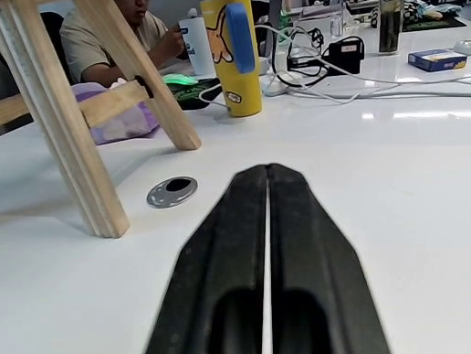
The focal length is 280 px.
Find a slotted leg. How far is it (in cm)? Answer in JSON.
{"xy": [17, 31], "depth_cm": 21.2}
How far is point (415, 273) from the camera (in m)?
0.192
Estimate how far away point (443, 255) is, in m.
0.201
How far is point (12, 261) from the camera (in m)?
0.259
